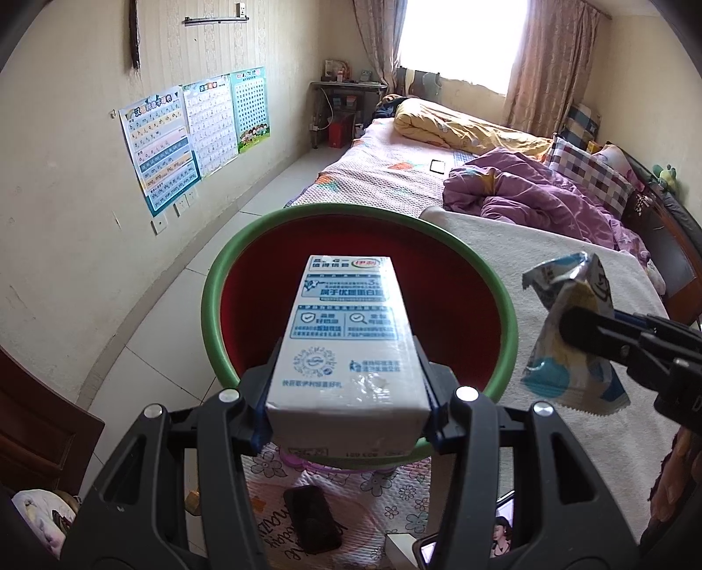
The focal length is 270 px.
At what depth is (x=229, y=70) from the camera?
113.7cm

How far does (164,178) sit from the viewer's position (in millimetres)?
1044

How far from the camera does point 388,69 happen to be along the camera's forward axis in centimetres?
206.2

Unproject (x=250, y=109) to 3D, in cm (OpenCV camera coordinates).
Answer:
(-65.9, -111.3, 148.7)

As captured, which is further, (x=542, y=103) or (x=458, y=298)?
(x=542, y=103)

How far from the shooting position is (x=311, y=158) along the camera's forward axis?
2.36m

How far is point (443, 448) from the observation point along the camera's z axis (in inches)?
2.48

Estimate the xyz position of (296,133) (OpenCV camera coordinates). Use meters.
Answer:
(-0.475, -1.289, 2.192)

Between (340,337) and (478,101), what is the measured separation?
2.95m

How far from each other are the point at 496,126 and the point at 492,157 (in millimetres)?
800

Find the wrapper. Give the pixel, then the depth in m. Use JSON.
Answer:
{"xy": [550, 348], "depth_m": 0.099}

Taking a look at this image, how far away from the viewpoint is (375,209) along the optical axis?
27.2cm

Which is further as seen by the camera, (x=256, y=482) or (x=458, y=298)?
(x=256, y=482)

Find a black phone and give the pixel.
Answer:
(312, 518)

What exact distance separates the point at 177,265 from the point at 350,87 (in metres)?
2.24

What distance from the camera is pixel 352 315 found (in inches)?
4.30

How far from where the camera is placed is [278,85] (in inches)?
65.09

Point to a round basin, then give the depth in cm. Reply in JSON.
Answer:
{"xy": [211, 281], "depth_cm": 17.1}

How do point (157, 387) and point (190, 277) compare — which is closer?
point (157, 387)

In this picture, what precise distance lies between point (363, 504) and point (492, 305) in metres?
0.49
